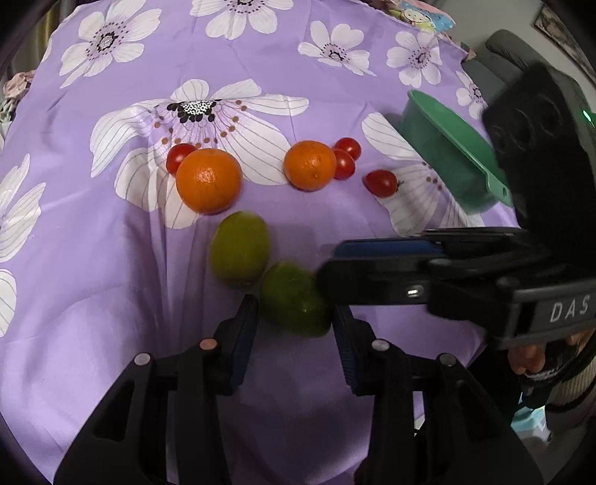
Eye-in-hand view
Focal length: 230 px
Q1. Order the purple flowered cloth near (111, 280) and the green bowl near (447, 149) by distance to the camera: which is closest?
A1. The purple flowered cloth is nearer.

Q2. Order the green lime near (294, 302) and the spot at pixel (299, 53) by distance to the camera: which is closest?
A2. The green lime near (294, 302) is nearer.

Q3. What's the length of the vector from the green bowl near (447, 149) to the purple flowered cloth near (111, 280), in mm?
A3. Looks like 296 millimeters.

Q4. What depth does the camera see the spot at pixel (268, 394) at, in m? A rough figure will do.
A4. The camera is 0.11 meters from the spot at pixel (268, 394).

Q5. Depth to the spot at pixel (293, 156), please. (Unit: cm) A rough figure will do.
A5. It's 17 centimeters away.

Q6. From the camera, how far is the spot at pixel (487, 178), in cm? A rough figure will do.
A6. Approximately 17 centimeters.

